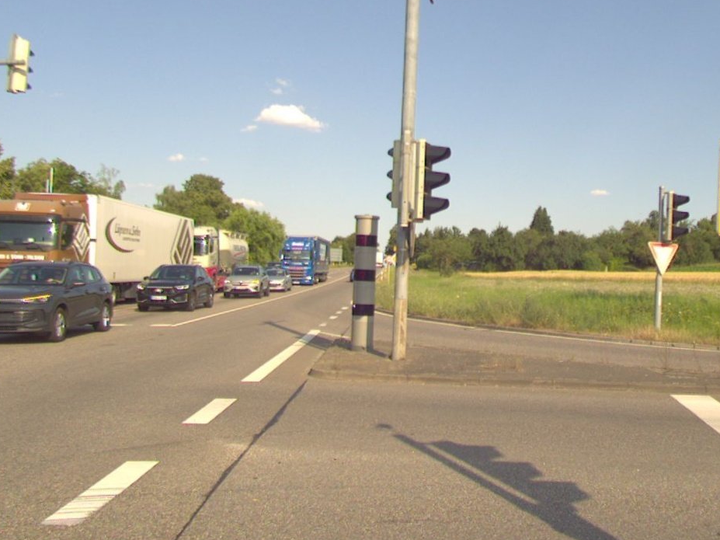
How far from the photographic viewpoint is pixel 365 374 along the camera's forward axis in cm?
1113

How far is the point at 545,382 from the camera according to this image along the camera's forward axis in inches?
415

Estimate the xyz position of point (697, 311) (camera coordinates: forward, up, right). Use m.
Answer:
(20.27, -1.10, 9.16)

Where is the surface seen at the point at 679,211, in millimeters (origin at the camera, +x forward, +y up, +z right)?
(17750, 1345, 7602)

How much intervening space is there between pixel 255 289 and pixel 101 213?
11.9 meters

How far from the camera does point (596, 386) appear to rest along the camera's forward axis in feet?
33.0

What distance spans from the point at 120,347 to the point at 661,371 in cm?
1057

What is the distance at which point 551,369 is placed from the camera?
11.9 metres

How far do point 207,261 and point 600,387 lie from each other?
35.6 metres

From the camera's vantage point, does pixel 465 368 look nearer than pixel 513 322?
Yes

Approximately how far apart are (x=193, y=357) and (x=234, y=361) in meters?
1.11

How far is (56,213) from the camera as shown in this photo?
25715 mm

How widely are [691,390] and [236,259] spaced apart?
1693 inches

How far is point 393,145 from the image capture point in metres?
12.6

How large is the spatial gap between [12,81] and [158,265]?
19.0 meters

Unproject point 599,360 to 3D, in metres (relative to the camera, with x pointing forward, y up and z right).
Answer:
(14.38, -1.67, 4.56)

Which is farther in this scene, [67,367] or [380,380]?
[67,367]

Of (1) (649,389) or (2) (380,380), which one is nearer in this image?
(1) (649,389)

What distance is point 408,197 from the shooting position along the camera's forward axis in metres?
12.2

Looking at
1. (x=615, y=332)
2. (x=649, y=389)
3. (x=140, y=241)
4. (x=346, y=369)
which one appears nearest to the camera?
(x=649, y=389)

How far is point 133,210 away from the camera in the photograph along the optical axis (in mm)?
32035

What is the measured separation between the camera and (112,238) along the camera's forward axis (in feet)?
98.1

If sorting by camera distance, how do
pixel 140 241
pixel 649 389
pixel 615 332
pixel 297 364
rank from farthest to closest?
pixel 140 241 > pixel 615 332 > pixel 297 364 > pixel 649 389
